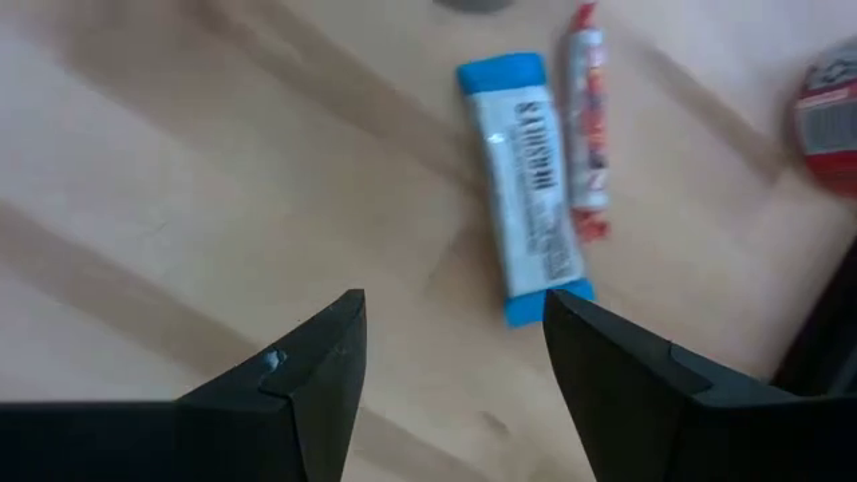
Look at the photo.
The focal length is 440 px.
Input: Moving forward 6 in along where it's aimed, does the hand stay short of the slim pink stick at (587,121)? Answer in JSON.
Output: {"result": false}
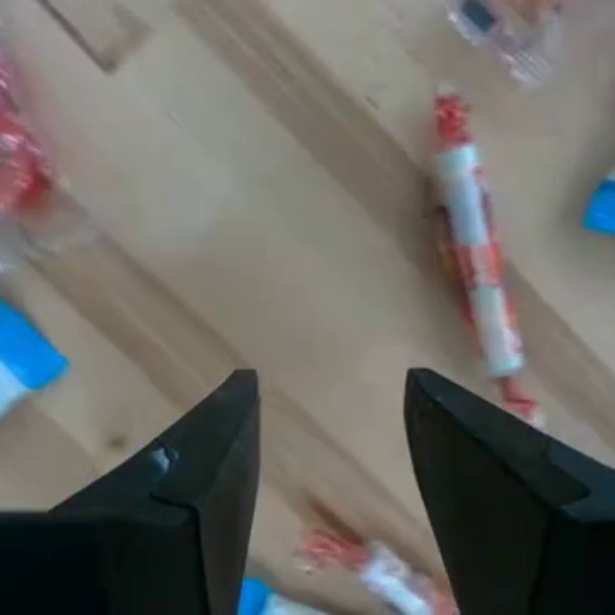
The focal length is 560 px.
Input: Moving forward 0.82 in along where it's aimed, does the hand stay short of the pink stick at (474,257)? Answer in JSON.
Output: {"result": true}
